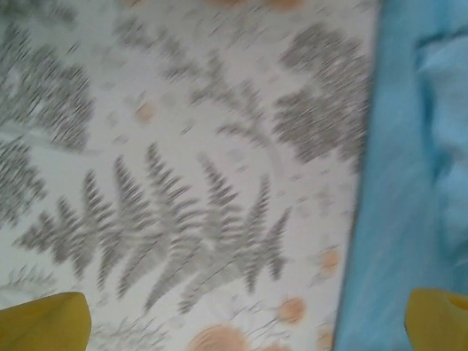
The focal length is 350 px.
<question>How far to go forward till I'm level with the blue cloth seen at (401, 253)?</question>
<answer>5.5 inches from the fingertips.</answer>
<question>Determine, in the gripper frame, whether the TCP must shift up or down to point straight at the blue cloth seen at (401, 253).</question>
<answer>It's down.</answer>
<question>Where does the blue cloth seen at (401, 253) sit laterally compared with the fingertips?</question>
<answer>Probably 4.6 inches right.</answer>
